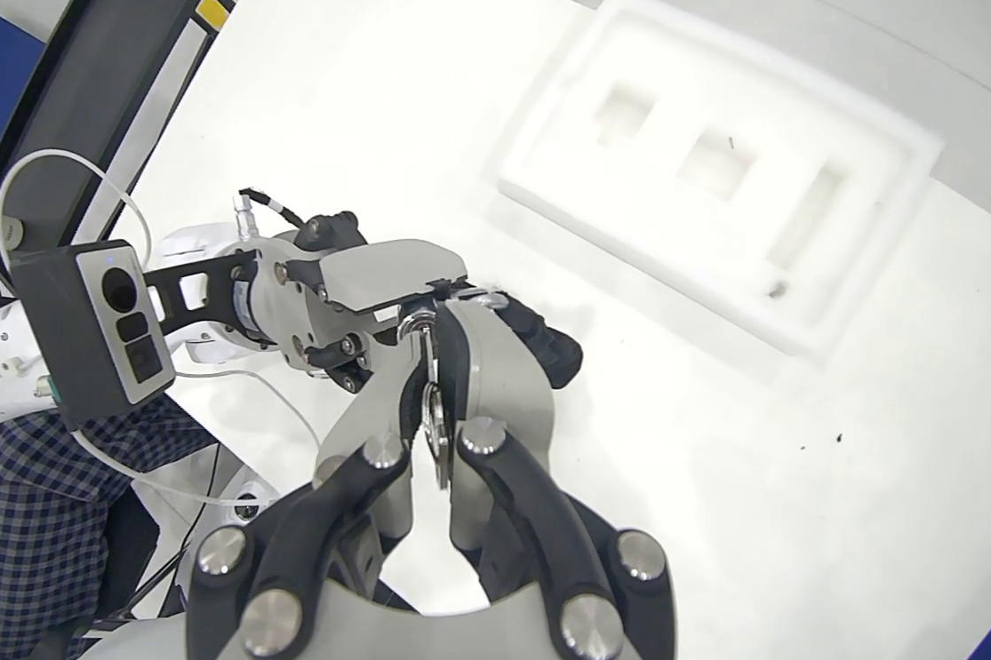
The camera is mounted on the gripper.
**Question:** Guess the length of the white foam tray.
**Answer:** Roughly 0.316 meters.

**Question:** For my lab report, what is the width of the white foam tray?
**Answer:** Somewhere near 0.209 meters.

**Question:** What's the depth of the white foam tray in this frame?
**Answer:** It's 0.349 meters away.

